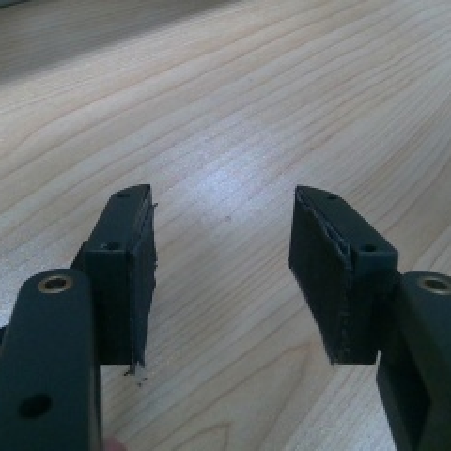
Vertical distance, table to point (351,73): 0.0 centimeters
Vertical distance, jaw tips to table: 4.5 centimeters
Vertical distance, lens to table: 13.3 centimeters
